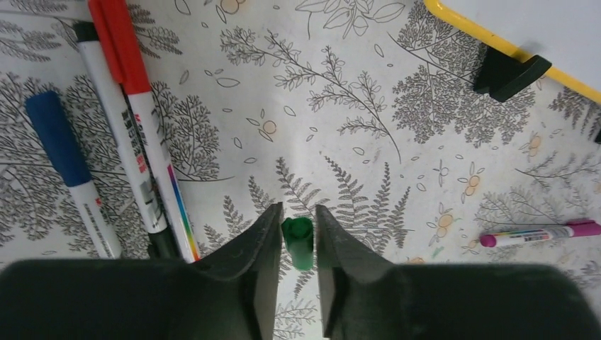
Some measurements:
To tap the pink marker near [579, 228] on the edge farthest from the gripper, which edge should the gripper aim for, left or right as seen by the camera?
right
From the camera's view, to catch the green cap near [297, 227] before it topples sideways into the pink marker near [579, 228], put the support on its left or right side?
right
